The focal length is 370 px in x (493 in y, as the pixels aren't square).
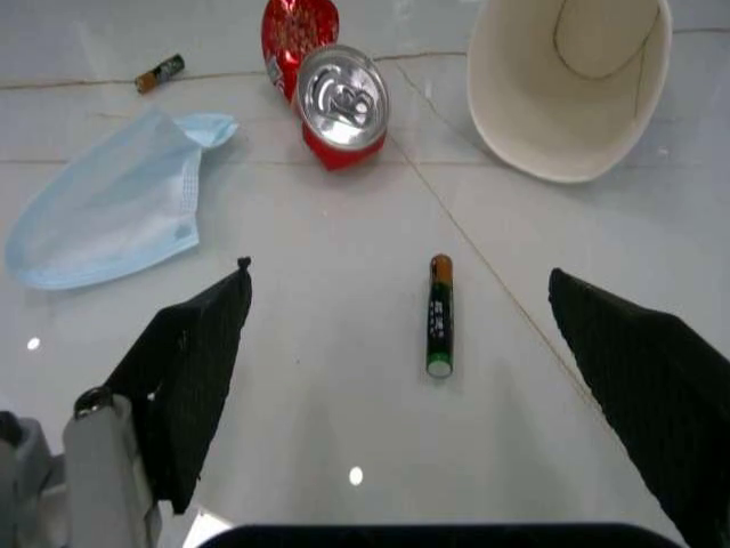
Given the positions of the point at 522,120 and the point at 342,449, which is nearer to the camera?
the point at 342,449

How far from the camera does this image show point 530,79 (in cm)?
21.9

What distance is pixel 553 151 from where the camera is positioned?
0.695 ft

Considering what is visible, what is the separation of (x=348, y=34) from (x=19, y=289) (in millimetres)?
281

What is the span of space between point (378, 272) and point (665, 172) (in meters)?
0.16

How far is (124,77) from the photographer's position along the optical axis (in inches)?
12.91

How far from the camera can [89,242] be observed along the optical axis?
20.0 cm

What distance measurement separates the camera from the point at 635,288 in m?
0.16

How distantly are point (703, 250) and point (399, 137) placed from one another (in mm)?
159

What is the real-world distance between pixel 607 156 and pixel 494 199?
5.9cm

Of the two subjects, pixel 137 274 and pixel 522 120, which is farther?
pixel 522 120

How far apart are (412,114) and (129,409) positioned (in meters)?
0.22

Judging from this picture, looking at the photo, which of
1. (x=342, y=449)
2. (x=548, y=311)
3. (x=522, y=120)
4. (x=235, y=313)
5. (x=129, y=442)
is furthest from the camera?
(x=522, y=120)

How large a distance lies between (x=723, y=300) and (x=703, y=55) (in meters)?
0.20

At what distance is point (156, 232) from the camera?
7.86 inches

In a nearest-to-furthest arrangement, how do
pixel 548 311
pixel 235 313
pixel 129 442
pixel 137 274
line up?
pixel 129 442, pixel 235 313, pixel 548 311, pixel 137 274

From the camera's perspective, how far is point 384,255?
179mm

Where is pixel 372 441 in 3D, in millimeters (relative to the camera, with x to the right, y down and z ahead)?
(4, 43, 129)

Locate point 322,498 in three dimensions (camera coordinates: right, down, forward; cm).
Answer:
(-1.2, 5.4, 12.0)

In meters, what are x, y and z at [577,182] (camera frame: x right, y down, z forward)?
(0.116, -0.037, 0.196)

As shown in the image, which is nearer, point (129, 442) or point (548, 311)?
point (129, 442)

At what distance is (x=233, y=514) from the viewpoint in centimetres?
11.9

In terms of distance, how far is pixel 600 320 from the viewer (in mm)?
97
